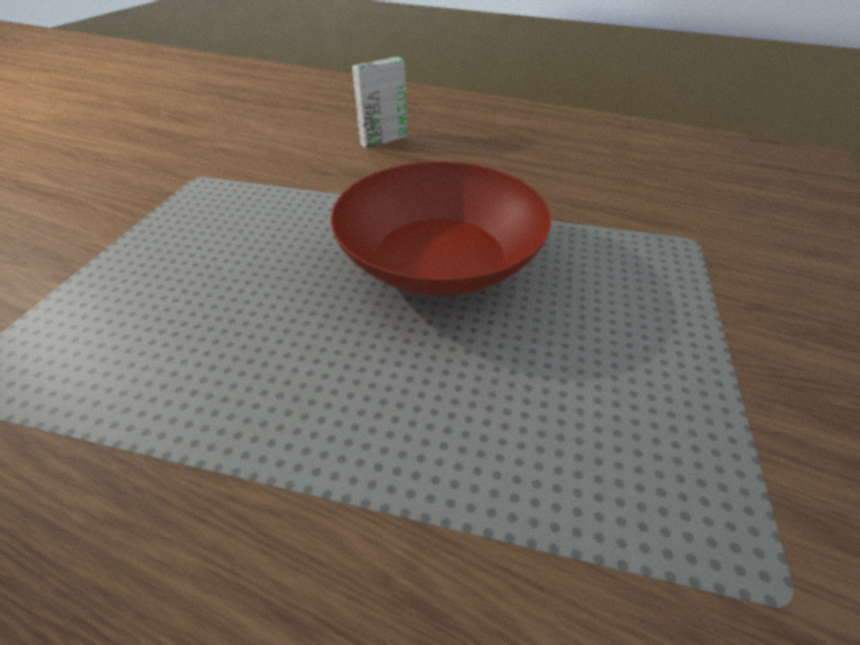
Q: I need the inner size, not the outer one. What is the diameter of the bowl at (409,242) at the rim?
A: 12.4 cm
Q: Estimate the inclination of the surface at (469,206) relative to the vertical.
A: 47 degrees
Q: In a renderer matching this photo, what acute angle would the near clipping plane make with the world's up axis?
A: 44 degrees
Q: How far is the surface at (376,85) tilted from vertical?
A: 0 degrees
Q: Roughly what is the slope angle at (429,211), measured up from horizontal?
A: 39 degrees
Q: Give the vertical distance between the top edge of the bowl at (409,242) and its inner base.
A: 3.0 cm
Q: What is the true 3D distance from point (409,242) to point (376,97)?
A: 16.5 cm
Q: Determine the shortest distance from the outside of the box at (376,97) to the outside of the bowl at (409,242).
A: 10.9 cm
